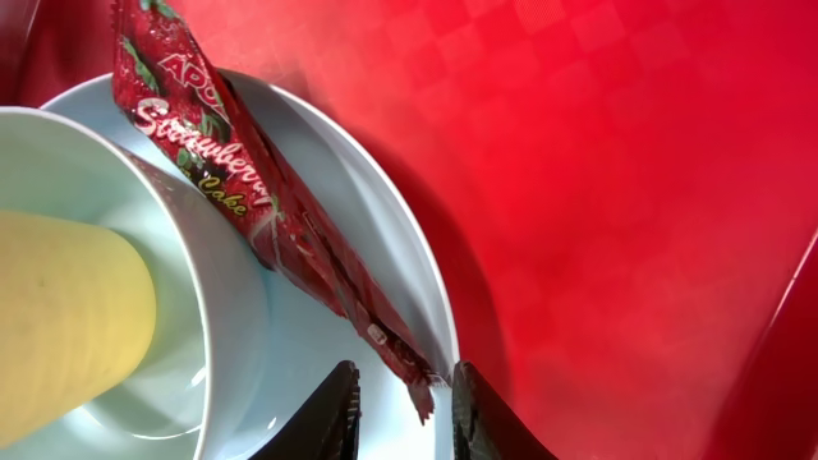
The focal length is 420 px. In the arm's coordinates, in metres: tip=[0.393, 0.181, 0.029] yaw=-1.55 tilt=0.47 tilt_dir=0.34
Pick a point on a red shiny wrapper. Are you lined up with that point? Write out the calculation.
Red shiny wrapper: pixel (276, 210)
Going straight down, the gripper lands at: (414, 360)
Offset right in the image ≈ -0.035 m
Offset up in the image ≈ 0.040 m
Image right, in the arm's axes = (cos(yaw), sin(yaw)) = (cos(-1.55), sin(-1.55)) = (0.021, -1.000)
Image up, in the arm's axes = (-sin(yaw), cos(yaw)) = (1.000, 0.021)
Move = offset right × image right + offset up × image up = -0.035 × (0.021, -1.000) + 0.040 × (1.000, 0.021) = (0.039, 0.036) m
Goal = tip + move = (0.393, 0.181) + (0.039, 0.036) = (0.432, 0.217) m
Distance to move = √(0.039² + 0.036²) = 0.053 m
Lined up (within 0.02 m)? 0.053 ≥ 0.02, so no
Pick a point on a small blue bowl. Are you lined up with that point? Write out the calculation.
Small blue bowl: pixel (210, 294)
Going straight down, the gripper lands at: (414, 360)
Offset right in the image ≈ -0.041 m
Offset up in the image ≈ 0.020 m
Image right, in the arm's axes = (cos(yaw), sin(yaw)) = (cos(-1.55), sin(-1.55)) = (0.021, -1.000)
Image up, in the arm's axes = (-sin(yaw), cos(yaw)) = (1.000, 0.021)
Move = offset right × image right + offset up × image up = -0.041 × (0.021, -1.000) + 0.020 × (1.000, 0.021) = (0.019, 0.041) m
Goal = tip + move = (0.393, 0.181) + (0.019, 0.041) = (0.412, 0.222) m
Distance to move = √(0.019² + 0.041²) = 0.045 m
Lined up (within 0.02 m)? 0.045 ≥ 0.02, so no
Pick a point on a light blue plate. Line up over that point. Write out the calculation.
Light blue plate: pixel (382, 219)
Going straight down, the gripper lands at: (414, 360)
Offset right in the image ≈ -0.010 m
Offset up in the image ≈ 0.038 m
Image right, in the arm's axes = (cos(yaw), sin(yaw)) = (cos(-1.55), sin(-1.55)) = (0.021, -1.000)
Image up, in the arm's axes = (-sin(yaw), cos(yaw)) = (1.000, 0.021)
Move = offset right × image right + offset up × image up = -0.010 × (0.021, -1.000) + 0.038 × (1.000, 0.021) = (0.038, 0.011) m
Goal = tip + move = (0.393, 0.181) + (0.038, 0.011) = (0.431, 0.192) m
Distance to move = √(0.038² + 0.011²) = 0.040 m
Lined up before moving (within 0.02 m)? 0.040 ≥ 0.02, so no
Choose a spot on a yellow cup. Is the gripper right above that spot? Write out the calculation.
Yellow cup: pixel (64, 318)
Going straight down, the gripper lands at: (414, 360)
Offset right in the image ≈ -0.086 m
Offset up in the image ≈ 0.012 m
Image right, in the arm's axes = (cos(yaw), sin(yaw)) = (cos(-1.55), sin(-1.55)) = (0.021, -1.000)
Image up, in the arm's axes = (-sin(yaw), cos(yaw)) = (1.000, 0.021)
Move = offset right × image right + offset up × image up = -0.086 × (0.021, -1.000) + 0.012 × (1.000, 0.021) = (0.010, 0.086) m
Goal = tip + move = (0.393, 0.181) + (0.010, 0.086) = (0.403, 0.267) m
Distance to move = √(0.010² + 0.086²) = 0.087 m
Lined up (within 0.02 m)? 0.087 ≥ 0.02, so no
